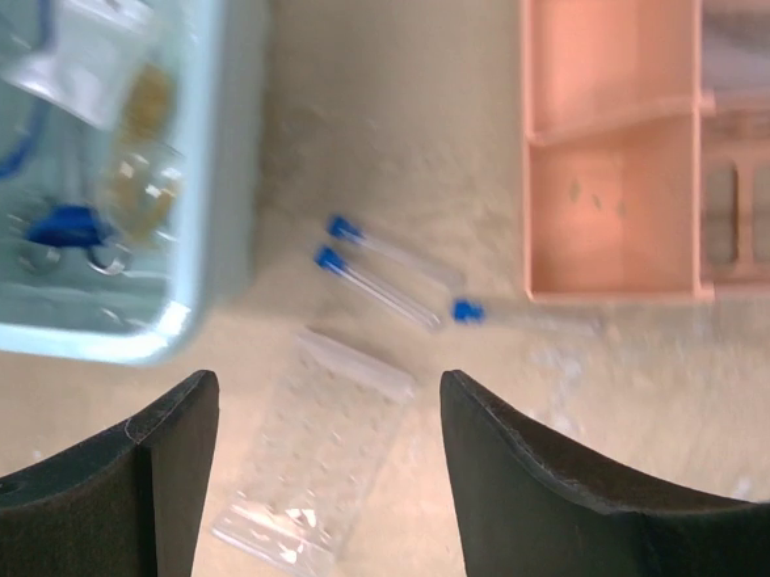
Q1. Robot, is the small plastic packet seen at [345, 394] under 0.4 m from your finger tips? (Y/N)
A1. Y

